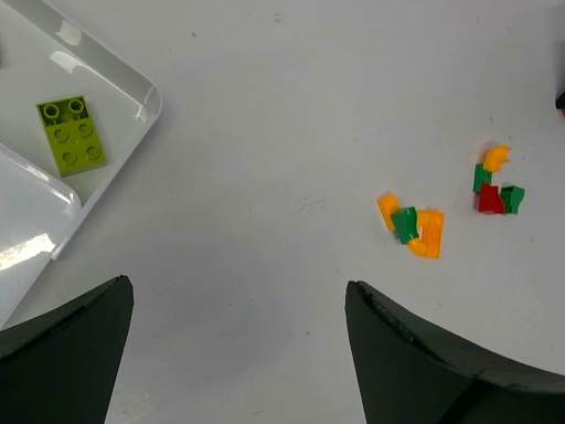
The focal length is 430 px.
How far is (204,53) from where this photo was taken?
1.174ft

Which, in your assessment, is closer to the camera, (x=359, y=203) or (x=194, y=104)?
(x=194, y=104)

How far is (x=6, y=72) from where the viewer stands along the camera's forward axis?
0.287 m

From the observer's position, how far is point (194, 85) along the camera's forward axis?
35.1 cm

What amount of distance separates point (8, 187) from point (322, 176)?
0.825 ft

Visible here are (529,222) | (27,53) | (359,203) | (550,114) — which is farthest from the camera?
(550,114)

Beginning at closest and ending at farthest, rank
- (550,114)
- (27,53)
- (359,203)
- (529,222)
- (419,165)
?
1. (27,53)
2. (359,203)
3. (419,165)
4. (529,222)
5. (550,114)

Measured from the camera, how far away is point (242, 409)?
1.119 ft

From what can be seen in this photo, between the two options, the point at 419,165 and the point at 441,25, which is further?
the point at 441,25

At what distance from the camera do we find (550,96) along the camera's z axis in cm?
56.2

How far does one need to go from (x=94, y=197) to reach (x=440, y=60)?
1.274 feet

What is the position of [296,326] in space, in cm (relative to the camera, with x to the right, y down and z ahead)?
(1.2, 9.9, 37.1)

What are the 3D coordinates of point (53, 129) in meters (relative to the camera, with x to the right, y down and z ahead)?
(-0.153, -0.055, 0.281)

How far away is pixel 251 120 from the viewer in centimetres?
37.1

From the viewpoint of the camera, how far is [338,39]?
1.382 feet

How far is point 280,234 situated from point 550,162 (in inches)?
15.07

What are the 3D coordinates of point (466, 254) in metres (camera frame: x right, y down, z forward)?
(0.196, 0.046, 0.472)

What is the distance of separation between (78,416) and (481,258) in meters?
0.464

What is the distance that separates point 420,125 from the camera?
1.505 ft

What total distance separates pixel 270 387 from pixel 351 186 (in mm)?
194

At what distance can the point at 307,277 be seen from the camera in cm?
38.1

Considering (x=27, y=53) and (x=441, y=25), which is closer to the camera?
(x=27, y=53)

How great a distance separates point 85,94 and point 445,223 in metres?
0.361
